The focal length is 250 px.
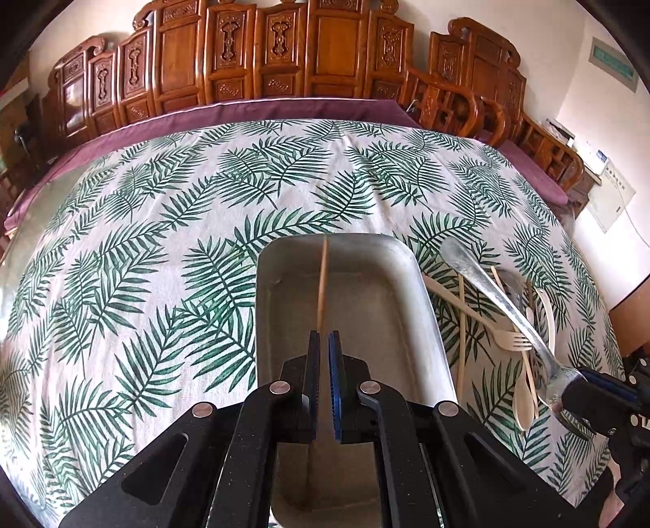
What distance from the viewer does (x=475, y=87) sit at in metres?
0.848

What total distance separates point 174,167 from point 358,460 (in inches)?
17.99

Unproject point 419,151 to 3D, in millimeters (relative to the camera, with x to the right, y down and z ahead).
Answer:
(186, -244, 420)

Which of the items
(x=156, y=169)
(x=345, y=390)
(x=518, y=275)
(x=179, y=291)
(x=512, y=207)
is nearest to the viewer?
(x=345, y=390)

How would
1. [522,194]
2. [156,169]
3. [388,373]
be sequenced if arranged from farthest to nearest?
[522,194] > [156,169] > [388,373]

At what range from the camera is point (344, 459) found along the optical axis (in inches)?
5.84

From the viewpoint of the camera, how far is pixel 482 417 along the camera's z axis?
0.168 metres

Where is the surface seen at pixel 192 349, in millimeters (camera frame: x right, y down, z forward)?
(-112, 62, 184)

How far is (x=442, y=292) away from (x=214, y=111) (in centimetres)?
98.0

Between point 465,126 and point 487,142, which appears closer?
point 465,126

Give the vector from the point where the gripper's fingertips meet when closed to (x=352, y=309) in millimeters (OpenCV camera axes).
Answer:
(25, -6, 85)

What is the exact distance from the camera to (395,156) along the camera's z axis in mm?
392

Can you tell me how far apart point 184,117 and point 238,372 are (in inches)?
39.42

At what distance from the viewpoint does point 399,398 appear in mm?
72

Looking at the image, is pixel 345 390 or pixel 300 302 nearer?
pixel 345 390

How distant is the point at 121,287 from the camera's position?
206 millimetres

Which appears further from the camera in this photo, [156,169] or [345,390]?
[156,169]

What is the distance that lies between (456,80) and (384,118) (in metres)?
0.593

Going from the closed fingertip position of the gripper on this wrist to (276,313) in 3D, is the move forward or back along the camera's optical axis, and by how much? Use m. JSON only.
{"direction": "forward", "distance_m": 0.078}

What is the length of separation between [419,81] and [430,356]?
109.8 cm

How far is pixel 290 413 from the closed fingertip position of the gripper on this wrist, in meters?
0.060

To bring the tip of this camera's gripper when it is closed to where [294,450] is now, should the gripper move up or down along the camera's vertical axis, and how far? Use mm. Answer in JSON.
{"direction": "down", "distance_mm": 92}

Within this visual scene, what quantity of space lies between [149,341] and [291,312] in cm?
13.7

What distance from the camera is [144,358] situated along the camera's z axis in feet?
0.564

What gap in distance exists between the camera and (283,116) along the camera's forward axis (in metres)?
0.716

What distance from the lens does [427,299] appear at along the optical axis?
0.558 ft

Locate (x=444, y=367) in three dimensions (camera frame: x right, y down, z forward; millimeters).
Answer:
(79, 60, 144)
